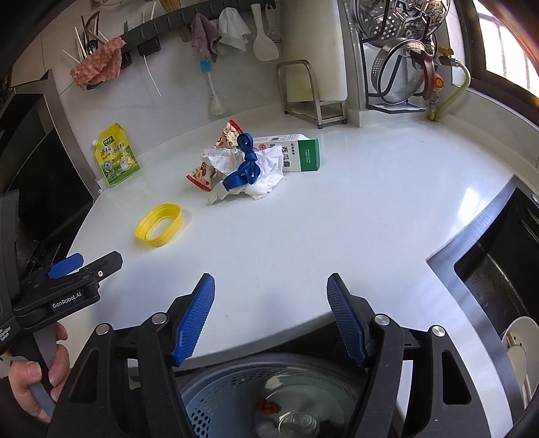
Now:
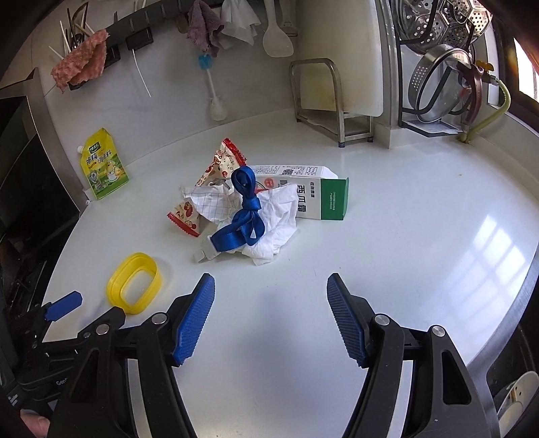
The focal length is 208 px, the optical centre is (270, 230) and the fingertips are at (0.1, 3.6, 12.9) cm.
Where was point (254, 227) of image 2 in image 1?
[253, 171]
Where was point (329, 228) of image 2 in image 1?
[308, 177]
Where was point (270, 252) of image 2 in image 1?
[264, 189]
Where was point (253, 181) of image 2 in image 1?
[252, 143]
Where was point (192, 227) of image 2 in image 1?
[206, 184]
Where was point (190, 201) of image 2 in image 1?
[206, 160]
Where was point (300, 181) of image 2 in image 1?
[284, 144]
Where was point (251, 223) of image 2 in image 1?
[251, 169]
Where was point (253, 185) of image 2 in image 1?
[252, 146]
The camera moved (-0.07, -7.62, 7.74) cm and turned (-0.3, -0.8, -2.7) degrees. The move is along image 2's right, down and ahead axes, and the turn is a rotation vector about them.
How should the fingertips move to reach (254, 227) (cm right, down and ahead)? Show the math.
In image 1: (253, 171)
Lens distortion: small
Without the rotation = (253, 171) rotated by (0.3, 0.8, 2.7) degrees = (259, 169)
Disparity in y = 169 - 227 = -58 px
Pixels from centre = 169 - 230 = -61 px
Depth = (focal length × move down - pixels from centre × move ahead) / disparity = (208 × (-7.62) - (-61) × 7.74) / (-58) = (-1584.96 - (-472.14)) / (-58) = -1112.82 / (-58) = 19.2 cm
Right of the camera = (x - centre x) × depth / focal length = (254 - 270) × 19.2 / 208 = -1.5 cm
Down from the camera = (y - centre y) × depth / focal length = (227 - 230) × 19.2 / 208 = -0.3 cm
Offset = (right, down, depth) - fingertips = (-1.5, -0.3, 19.2) - (0.1, 3.6, 12.9) = (-1.6, -3.9, 6.3) cm
Is that point where the fingertips would close? no
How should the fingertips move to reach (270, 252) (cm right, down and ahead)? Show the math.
In image 1: (264, 189)
Lens distortion: small
Without the rotation = (264, 189) rotated by (0.3, 0.8, 2.7) degrees = (269, 188)
Disparity in y = 188 - 252 = -64 px
Pixels from centre = 188 - 230 = -42 px
Depth = (focal length × move down - pixels from centre × move ahead) / disparity = (208 × (-7.62) - (-42) × 7.74) / (-64) = (-1584.96 - (-325.08)) / (-64) = -1259.88 / (-64) = 19.7 cm
Right of the camera = (x - centre x) × depth / focal length = (270 - 270) × 19.7 / 208 = 0.0 cm
Down from the camera = (y - centre y) × depth / focal length = (252 - 230) × 19.7 / 208 = 2.1 cm
Offset = (right, down, depth) - fingertips = (0.0, 2.1, 19.7) - (0.1, 3.6, 12.9) = (-0.1, -1.5, 6.8) cm
Is that point where the fingertips would close? no
